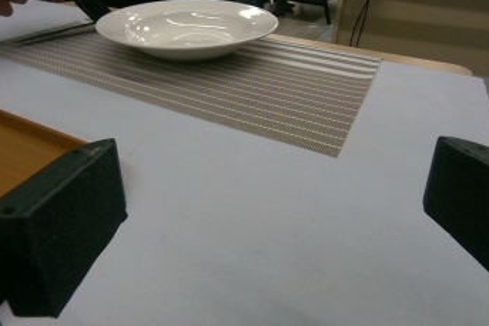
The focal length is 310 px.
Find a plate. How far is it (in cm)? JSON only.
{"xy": [181, 30], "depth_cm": 42.7}
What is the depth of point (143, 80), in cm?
31.6
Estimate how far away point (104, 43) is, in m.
0.40
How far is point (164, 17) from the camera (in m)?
0.43
